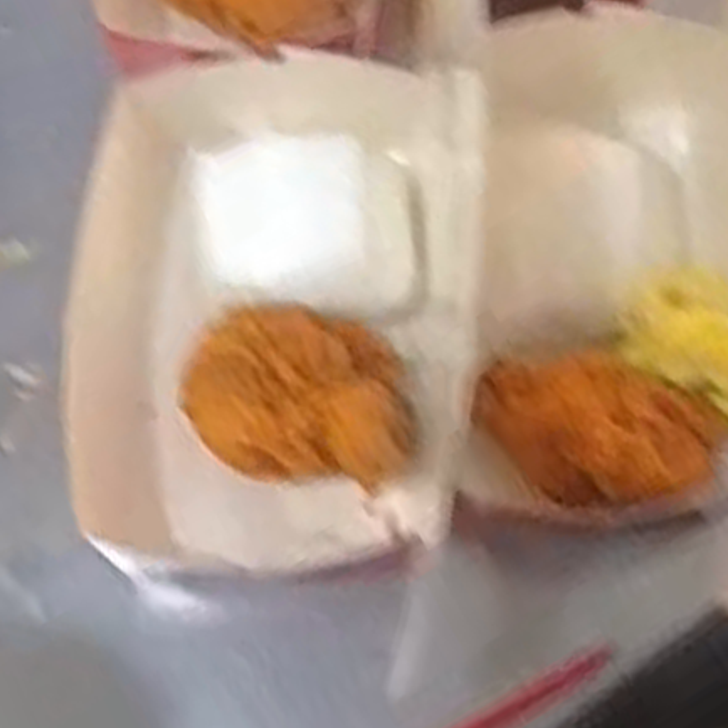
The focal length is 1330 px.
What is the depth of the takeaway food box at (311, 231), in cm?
49.8
